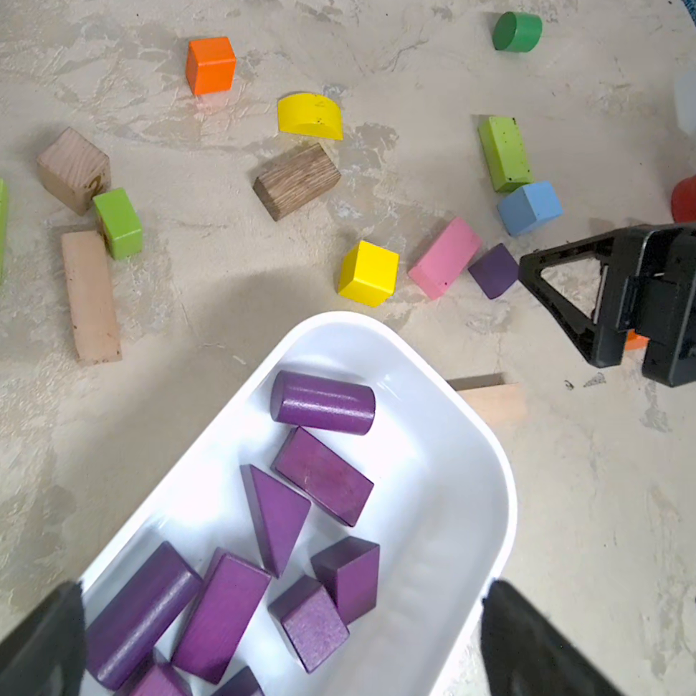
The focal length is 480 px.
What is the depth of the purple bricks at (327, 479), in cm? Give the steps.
True size ≈ 6.0 cm
Edge pixels: (283, 445), (364, 508)
Apparent size = sqrt((364 - 283)^2 + (508 - 445)^2) = 103 px
Depth = focal length * true size / apparent size = 480 * 6.0 / 103 = 28.0 cm
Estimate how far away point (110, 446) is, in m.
0.27
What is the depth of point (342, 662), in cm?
27.6
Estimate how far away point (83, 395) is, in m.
0.28
